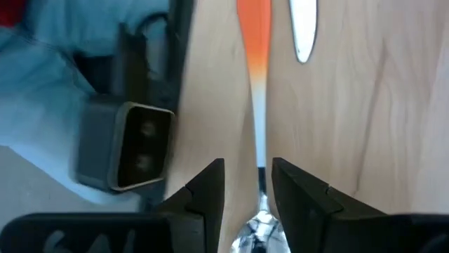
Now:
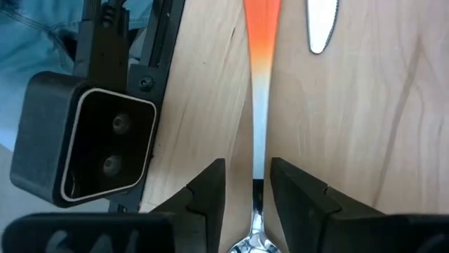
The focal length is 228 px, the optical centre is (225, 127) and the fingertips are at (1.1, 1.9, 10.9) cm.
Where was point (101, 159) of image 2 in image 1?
[133, 158]
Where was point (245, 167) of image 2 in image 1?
[250, 158]
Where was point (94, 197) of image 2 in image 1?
[134, 187]
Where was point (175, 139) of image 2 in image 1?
[190, 139]
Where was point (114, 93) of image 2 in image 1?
[146, 106]
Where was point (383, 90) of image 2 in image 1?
[358, 89]
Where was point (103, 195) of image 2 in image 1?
[141, 184]
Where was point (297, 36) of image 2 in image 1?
[287, 49]
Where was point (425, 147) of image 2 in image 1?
[394, 134]
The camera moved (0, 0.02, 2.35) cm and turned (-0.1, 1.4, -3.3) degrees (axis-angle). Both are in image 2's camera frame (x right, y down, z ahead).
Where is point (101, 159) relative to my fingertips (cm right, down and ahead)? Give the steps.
In image 1: (133, 158)
Lens distortion: small
Without the rotation = (133, 158) rotated by (0.1, -1.4, 3.3) degrees = (125, 152)
Disparity in x = 125 - 101 = 24 px
Pixels from centre = 125 - 225 = -100 px
Depth = (focal length × move right - pixels from centre × move ahead) / disparity = (228 × 0 - (-100) × 2.35) / 24 = (0 - (-235)) / 24 = 235 / 24 = 9.8 cm
Right of the camera = (x - centre x) × depth / focal length = (101 - 225) × 9.8 / 228 = -5.3 cm
Down from the camera = (y - centre y) × depth / focal length = (159 - 127) × 9.8 / 228 = 1.4 cm
Offset = (right, down, depth) - fingertips = (-5.3, 1.4, 9.8) - (1.1, 1.9, 10.9) = (-6.4, -0.5, -1.1) cm
If I closed now, would that point be between the fingertips? no
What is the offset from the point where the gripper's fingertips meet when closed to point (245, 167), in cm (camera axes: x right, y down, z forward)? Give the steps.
In image 1: (250, 158)
Lens distortion: small
Without the rotation = (250, 158) rotated by (0.1, -1.4, 3.3) degrees = (243, 159)
Disparity in y = 159 - 167 = -8 px, too small to triangulate
Depth by eye ≈ 11.2 cm
Right of the camera = (x - centre x) × depth / focal length = (245 - 225) × 11.2 / 228 = 1.0 cm
Down from the camera = (y - centre y) × depth / focal length = (167 - 127) × 11.2 / 228 = 2.0 cm
Offset = (right, down, depth) - fingertips = (1.0, 2.0, 11.2) - (1.1, 1.9, 10.9) = (-0.1, 0.1, 0.3) cm
If I closed now, would that point be between the fingertips? yes
